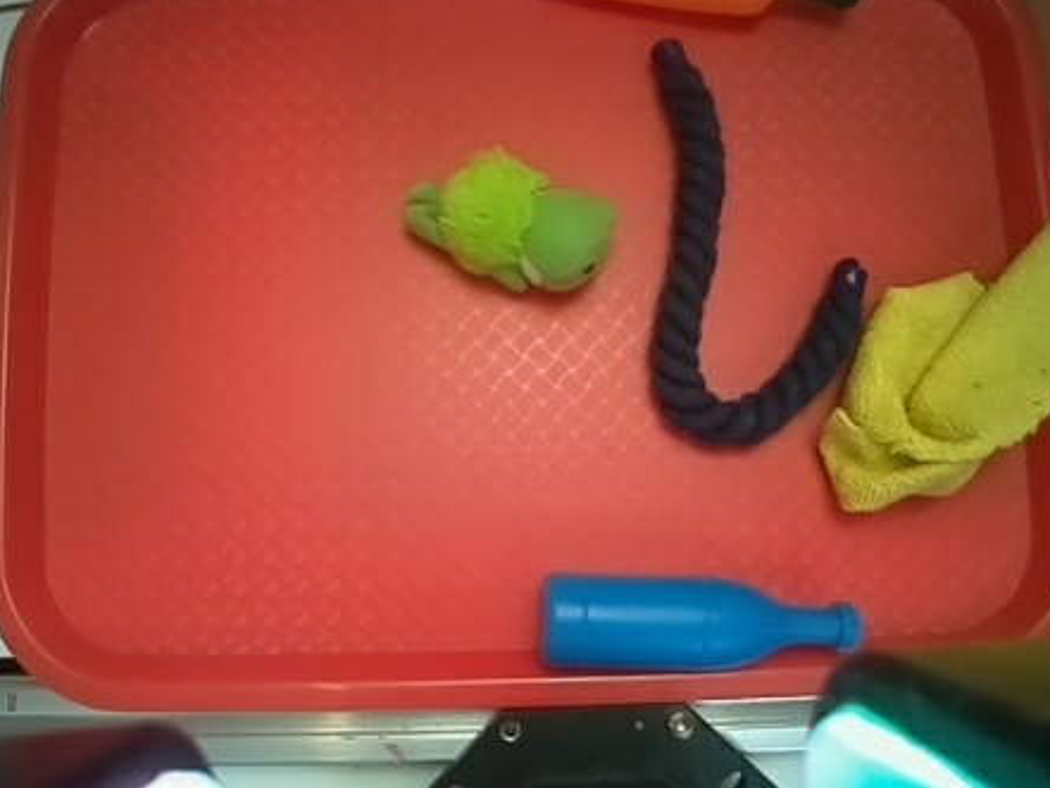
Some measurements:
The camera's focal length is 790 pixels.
distance from the blue bottle at (x=686, y=622) to the yellow cloth at (x=955, y=372) is roughly 13.5 centimeters
distance from the green animal at (x=515, y=224) to the red tray at (x=239, y=486) is roughly 13.8 centimeters
At its longest, the blue bottle measures roughly 11.3 centimeters.
Side to side, the width of the blue bottle is about 3.1 centimeters.
The depth of the yellow cloth is 27.9 centimeters.
